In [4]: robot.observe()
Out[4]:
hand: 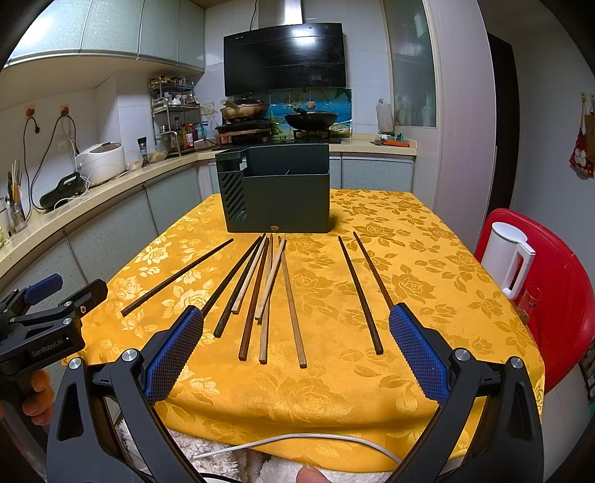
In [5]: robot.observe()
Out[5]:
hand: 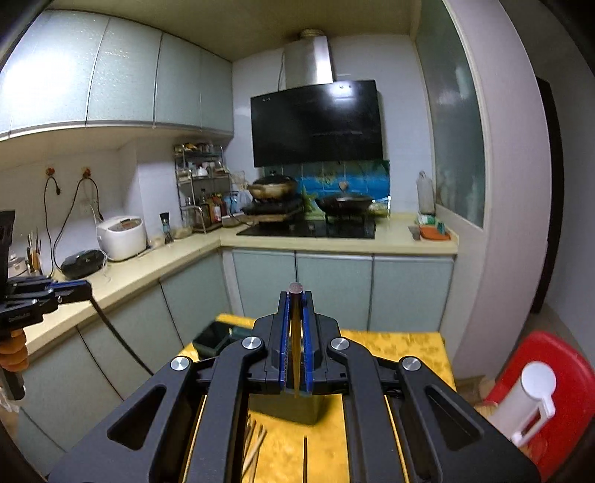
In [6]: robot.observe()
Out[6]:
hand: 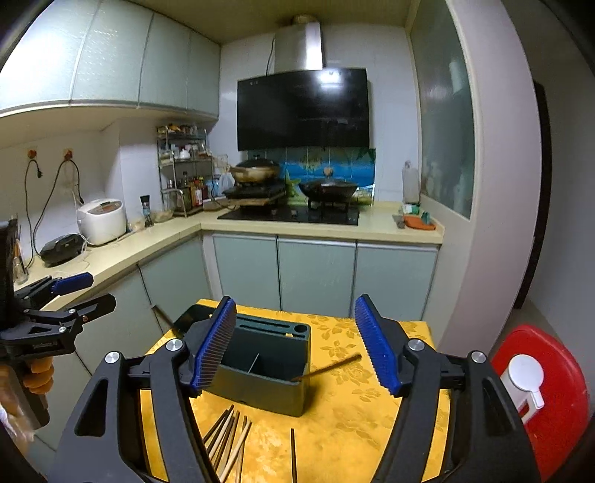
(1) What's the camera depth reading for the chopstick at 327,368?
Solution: 22.7 centimetres
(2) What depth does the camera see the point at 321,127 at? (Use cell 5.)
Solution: 126.7 centimetres
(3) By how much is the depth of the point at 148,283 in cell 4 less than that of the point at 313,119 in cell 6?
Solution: 91.0 centimetres
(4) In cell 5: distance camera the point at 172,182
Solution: 130.1 centimetres
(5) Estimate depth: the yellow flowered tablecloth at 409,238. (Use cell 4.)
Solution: 40.0 centimetres
